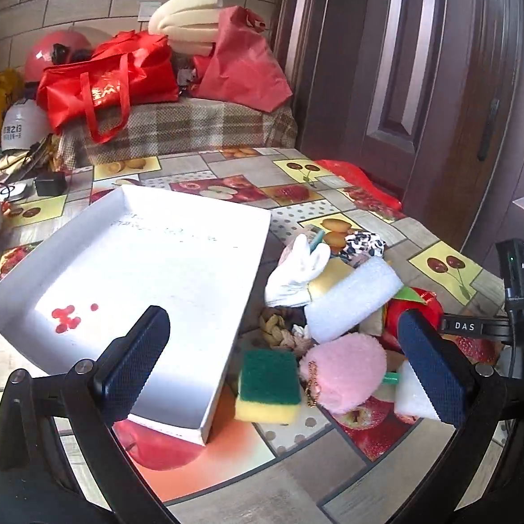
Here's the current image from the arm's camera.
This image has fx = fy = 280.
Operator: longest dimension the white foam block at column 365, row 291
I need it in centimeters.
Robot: Approximately 8.9 centimeters.
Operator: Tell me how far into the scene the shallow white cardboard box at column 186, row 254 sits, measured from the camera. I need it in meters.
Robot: Around 0.330 meters.
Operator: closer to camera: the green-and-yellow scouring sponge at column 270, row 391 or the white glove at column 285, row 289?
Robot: Going with the green-and-yellow scouring sponge.
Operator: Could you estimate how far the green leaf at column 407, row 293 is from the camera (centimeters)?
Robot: Looks like 25.0 centimeters.
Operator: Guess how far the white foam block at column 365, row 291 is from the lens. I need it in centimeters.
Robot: About 22.1 centimeters.
